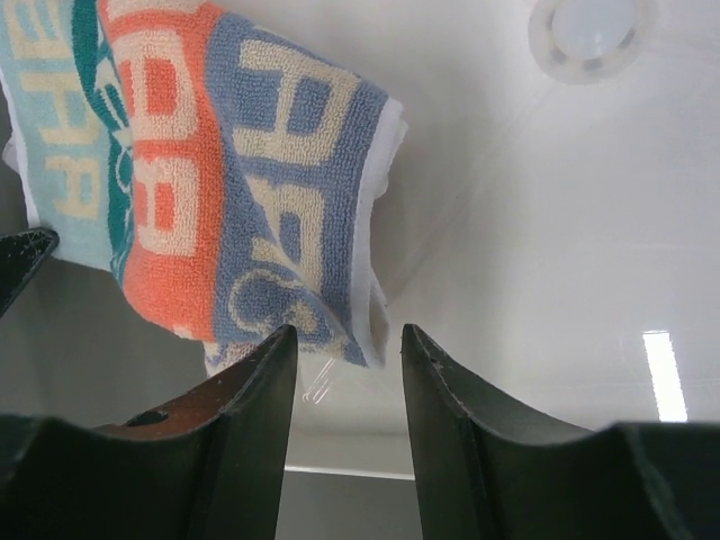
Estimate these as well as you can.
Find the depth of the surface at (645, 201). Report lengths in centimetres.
It's roughly 14.1 centimetres from the lens.
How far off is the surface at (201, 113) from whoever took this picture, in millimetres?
154 millimetres or so.
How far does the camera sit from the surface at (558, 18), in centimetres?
Roughly 14.3 centimetres from the viewpoint.
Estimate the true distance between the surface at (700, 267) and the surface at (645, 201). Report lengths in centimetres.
roughly 2.7 centimetres
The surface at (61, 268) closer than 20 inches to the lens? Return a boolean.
true
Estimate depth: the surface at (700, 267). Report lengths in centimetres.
The surface at (700, 267) sits about 13.8 centimetres away.
